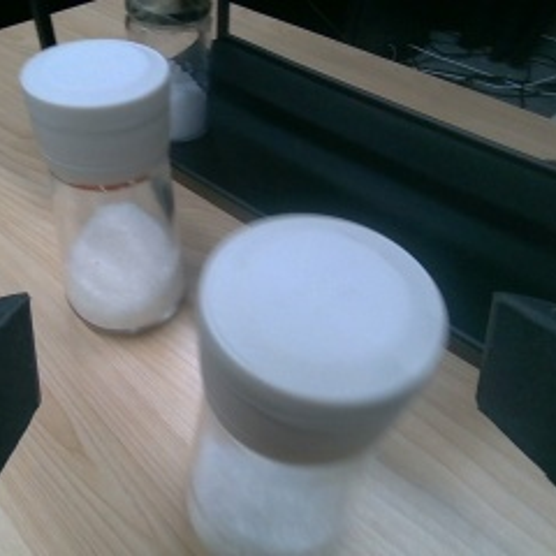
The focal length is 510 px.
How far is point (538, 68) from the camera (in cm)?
210.3
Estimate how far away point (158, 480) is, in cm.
21.7
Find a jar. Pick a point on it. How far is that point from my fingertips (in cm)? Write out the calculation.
Where the fingertips would meet: at (247, 308), depth ≈ 11.2 cm
Jar: at (93, 82), depth ≈ 19.7 cm
Ahead = object depth − fingertip depth = 19.7 − 11.2 = 8.5 cm
Right of the fingertips ≈ -5.3 cm
Down from the fingertips ≈ -8.3 cm
Straight-line distance = √(ahead² + right² + down²) = √(8.5² + (-5.3)² + (-8.3)²) = 13.0 cm
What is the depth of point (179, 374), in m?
0.25
